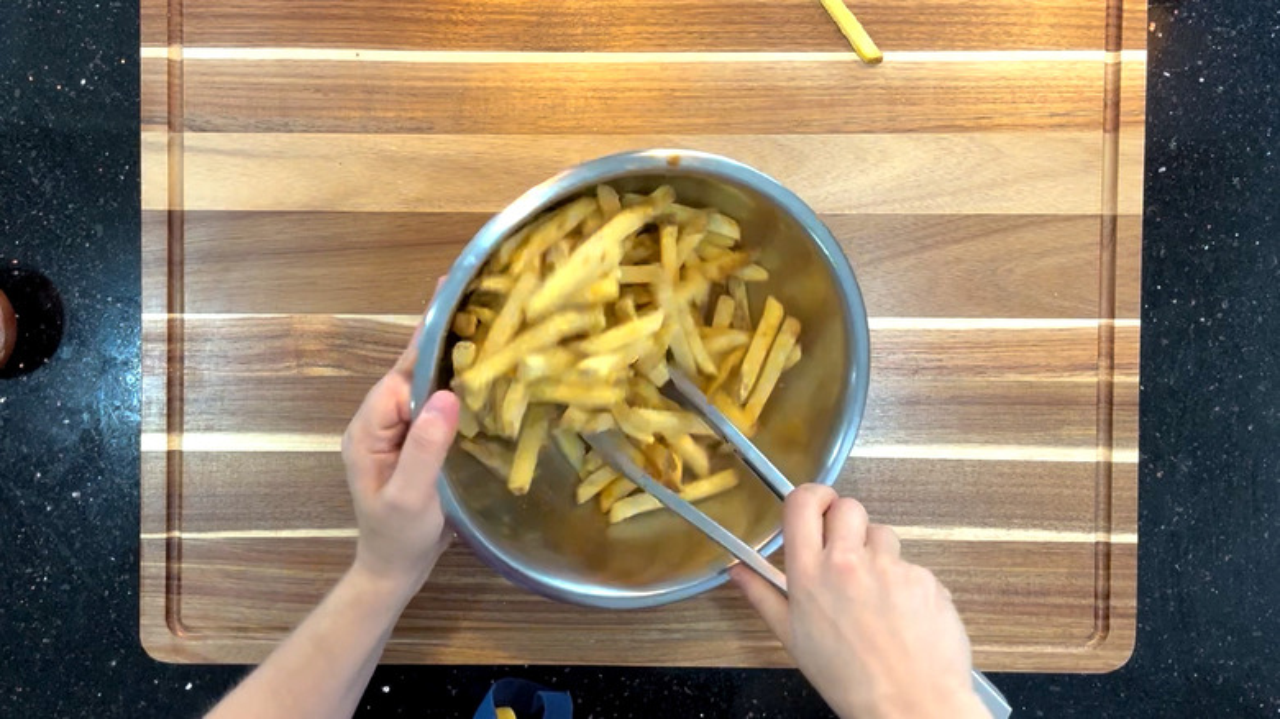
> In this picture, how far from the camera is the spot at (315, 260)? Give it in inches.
Depth: 32.9 in.
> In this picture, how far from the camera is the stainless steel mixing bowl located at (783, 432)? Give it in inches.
Depth: 31.7 in.
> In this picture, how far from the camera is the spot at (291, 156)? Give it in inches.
Depth: 32.8 in.
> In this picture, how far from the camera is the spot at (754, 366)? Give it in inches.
Depth: 30.1 in.
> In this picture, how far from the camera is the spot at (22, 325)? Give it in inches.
Depth: 36.6 in.
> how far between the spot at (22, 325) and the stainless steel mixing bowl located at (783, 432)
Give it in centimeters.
approx 52.2 cm
